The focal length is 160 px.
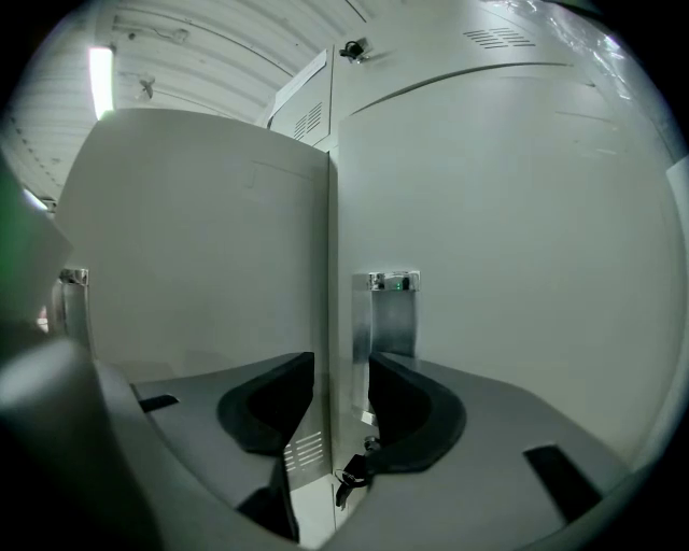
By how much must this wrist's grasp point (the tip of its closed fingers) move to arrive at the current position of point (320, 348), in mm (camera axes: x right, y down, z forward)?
(-15, 22, 43)

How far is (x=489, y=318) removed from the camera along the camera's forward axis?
0.212 ft

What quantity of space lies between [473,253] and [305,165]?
0.17m

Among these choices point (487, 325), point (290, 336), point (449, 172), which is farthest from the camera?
point (290, 336)

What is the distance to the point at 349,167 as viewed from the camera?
139mm

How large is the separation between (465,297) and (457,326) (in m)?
0.02

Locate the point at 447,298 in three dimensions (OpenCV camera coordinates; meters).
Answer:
(0.064, 0.017, 0.089)

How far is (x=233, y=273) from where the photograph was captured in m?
0.11

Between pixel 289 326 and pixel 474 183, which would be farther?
pixel 289 326

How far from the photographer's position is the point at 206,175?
0.09m

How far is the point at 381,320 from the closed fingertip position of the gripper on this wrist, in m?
0.04

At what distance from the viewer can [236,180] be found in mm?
109

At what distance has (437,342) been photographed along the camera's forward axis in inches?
3.53

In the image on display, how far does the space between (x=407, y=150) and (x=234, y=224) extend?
14.6 centimetres

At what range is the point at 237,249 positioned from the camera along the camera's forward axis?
0.362 ft

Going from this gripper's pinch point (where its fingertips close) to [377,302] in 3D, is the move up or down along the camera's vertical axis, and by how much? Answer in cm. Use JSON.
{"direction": "up", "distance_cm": 3.1}

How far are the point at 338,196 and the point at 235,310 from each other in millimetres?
132

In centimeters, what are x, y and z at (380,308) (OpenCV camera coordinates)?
(2.6, 2.5, 10.9)

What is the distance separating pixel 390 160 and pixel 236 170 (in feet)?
0.41

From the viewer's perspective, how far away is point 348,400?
0.13 metres

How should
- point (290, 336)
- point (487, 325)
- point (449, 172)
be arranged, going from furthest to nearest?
point (290, 336)
point (449, 172)
point (487, 325)

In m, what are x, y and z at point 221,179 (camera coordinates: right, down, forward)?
(-0.097, -0.073, 0.101)

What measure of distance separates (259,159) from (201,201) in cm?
6.4

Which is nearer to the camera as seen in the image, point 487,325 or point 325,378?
point 487,325

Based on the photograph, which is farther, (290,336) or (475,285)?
(290,336)

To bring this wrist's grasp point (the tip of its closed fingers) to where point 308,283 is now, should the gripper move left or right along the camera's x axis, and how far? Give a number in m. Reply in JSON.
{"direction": "left", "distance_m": 0.025}

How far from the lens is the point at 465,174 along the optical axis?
7.4 centimetres
